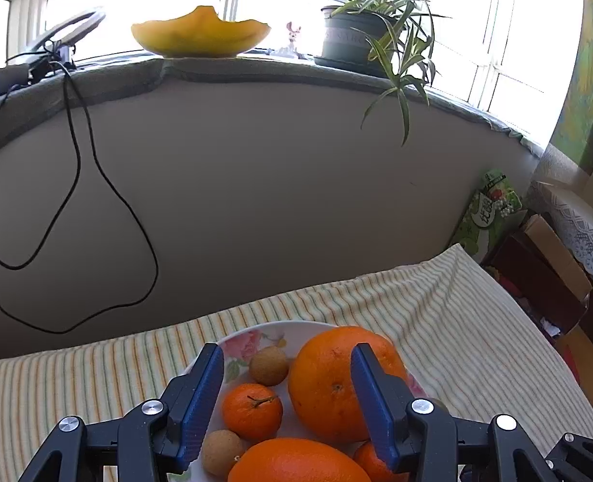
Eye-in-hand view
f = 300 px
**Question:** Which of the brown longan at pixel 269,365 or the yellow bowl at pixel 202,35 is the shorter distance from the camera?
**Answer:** The brown longan.

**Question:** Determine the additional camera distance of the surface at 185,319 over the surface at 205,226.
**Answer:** Approximately 81mm.

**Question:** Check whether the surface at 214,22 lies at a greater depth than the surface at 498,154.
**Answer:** No.

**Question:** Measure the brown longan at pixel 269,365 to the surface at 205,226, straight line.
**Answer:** Approximately 272mm.

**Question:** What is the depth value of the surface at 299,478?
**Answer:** Approximately 96mm.

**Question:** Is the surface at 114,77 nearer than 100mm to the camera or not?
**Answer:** No.

